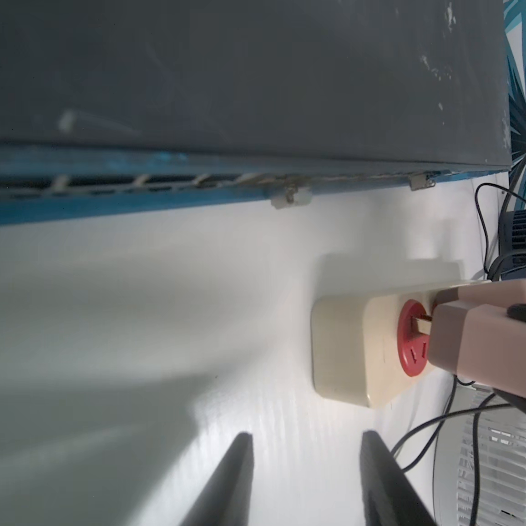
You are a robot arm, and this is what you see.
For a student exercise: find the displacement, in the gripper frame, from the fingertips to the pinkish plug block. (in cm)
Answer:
right: 7.3; up: 0.8; forward: 3.1
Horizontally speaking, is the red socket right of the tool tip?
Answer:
yes
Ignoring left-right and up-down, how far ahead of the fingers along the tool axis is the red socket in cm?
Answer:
5.8
